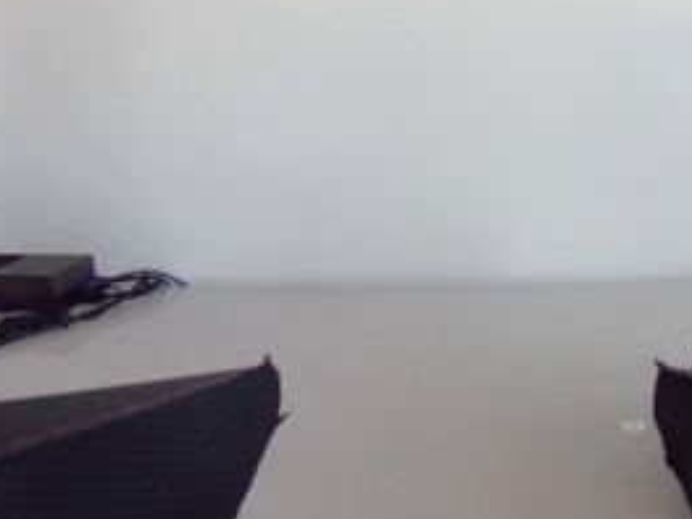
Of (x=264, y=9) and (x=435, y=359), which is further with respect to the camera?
(x=264, y=9)

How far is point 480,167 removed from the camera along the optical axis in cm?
76.5

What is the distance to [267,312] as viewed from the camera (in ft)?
2.45

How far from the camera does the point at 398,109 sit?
30.08 inches

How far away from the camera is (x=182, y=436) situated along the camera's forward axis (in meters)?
0.08

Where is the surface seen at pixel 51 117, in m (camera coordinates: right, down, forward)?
(-0.480, -0.214, 0.855)

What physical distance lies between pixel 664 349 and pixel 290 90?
22.25 inches

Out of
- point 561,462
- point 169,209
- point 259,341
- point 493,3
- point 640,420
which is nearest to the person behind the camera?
point 561,462

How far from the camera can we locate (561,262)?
0.78 metres

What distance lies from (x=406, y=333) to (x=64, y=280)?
1.566ft

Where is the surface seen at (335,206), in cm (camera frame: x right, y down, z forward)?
(-1.5, -7.1, 81.3)

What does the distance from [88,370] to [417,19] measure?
0.58 meters

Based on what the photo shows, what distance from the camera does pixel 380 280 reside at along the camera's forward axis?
830 mm

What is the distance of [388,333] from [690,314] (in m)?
0.36

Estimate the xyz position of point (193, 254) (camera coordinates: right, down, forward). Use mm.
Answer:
(-228, -6, 868)

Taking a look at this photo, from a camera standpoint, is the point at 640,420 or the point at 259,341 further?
the point at 259,341

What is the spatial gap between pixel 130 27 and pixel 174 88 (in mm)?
122

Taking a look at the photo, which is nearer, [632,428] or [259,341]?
[632,428]

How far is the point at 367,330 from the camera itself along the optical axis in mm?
664

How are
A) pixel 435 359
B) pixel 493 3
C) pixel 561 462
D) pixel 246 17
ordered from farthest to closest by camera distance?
pixel 246 17, pixel 493 3, pixel 435 359, pixel 561 462

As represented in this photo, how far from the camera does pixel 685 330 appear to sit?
0.57 meters

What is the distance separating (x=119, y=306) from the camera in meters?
0.79

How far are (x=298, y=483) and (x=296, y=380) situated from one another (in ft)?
0.54
